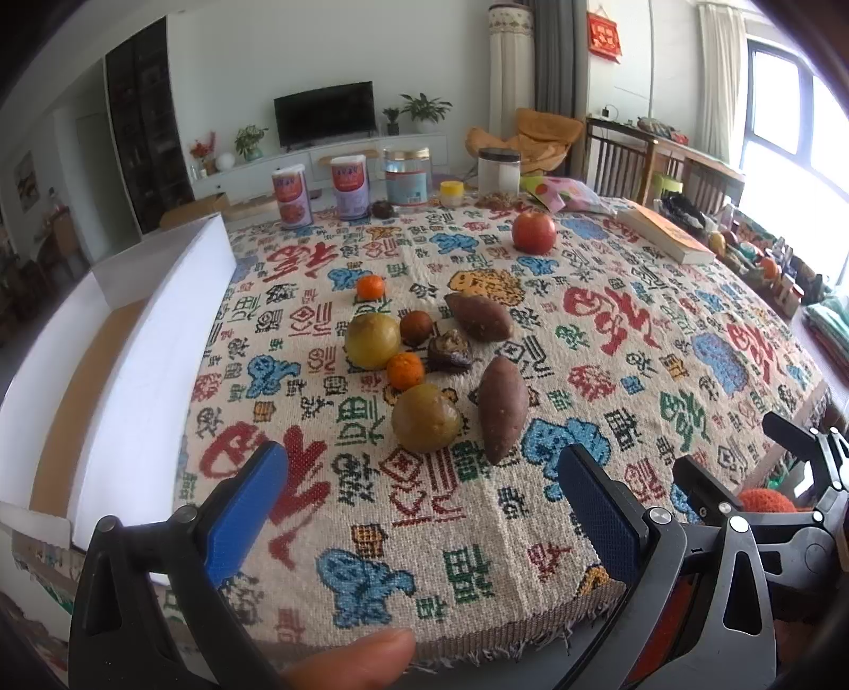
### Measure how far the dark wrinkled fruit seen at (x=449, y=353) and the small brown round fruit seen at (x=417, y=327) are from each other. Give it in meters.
0.048 meters

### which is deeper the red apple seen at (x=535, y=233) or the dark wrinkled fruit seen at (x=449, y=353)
The red apple

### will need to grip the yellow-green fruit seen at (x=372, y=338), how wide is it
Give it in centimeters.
4.8 centimeters

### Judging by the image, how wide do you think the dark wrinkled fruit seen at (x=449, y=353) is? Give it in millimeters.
38 millimeters

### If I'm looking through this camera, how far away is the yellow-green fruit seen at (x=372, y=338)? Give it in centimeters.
27.2 centimeters

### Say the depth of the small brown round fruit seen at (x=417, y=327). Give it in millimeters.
307 millimeters

